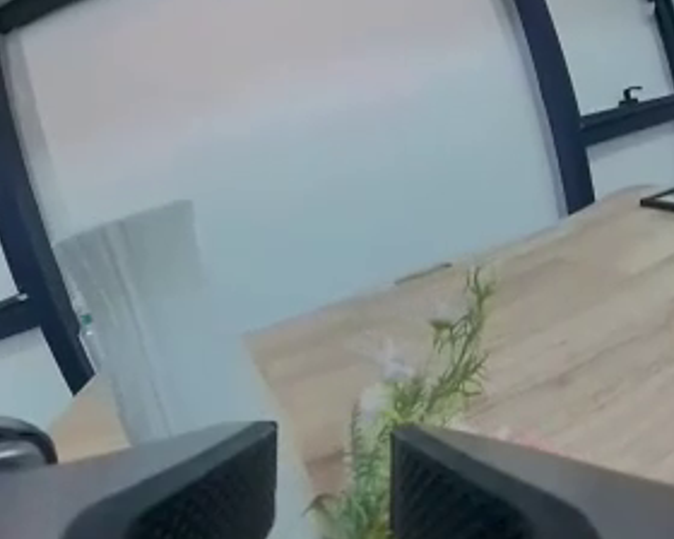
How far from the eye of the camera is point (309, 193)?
101.0 cm

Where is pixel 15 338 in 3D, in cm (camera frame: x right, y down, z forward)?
(-97.0, 22.0, 87.5)

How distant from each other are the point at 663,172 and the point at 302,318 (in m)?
1.637

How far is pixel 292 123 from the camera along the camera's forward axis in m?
0.964

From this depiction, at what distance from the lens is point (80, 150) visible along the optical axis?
86.7cm

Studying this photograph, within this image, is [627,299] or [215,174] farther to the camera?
[215,174]

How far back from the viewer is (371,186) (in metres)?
1.040

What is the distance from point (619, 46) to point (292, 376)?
1695mm

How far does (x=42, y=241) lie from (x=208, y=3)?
830 millimetres

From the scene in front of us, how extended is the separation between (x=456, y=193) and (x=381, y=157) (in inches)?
10.56

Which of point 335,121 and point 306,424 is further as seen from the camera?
point 335,121

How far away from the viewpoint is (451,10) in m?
0.976

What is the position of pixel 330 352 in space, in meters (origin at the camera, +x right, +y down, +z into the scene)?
(-0.008, 0.117, 0.504)

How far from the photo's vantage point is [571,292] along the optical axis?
1.424ft

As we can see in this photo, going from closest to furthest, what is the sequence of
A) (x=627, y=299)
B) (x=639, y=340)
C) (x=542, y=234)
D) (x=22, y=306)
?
(x=639, y=340) < (x=627, y=299) < (x=542, y=234) < (x=22, y=306)

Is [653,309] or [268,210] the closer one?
[653,309]

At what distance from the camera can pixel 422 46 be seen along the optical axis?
98.4 cm

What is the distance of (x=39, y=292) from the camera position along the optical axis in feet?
2.744

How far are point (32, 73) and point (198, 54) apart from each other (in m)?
0.522

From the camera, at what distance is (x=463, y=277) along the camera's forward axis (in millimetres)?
622

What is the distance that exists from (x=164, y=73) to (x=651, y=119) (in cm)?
177.5

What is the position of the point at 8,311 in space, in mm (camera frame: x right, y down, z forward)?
(-957, 135, 838)

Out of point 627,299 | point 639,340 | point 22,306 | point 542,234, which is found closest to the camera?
point 639,340
